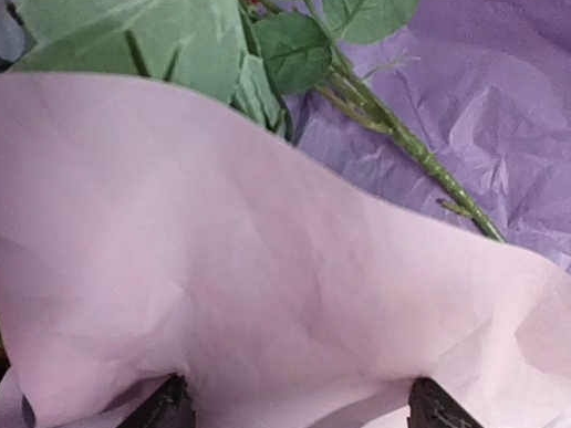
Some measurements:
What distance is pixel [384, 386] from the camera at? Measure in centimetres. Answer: I'd estimate 8.9 cm.
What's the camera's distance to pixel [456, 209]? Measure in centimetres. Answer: That's 15.4 cm.
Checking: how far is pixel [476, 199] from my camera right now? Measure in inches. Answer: That's 6.2 in.
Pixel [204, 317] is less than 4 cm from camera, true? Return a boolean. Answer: false
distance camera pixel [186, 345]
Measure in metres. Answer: Close to 0.083 m.
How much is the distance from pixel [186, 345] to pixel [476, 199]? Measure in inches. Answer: I get 5.5 in.
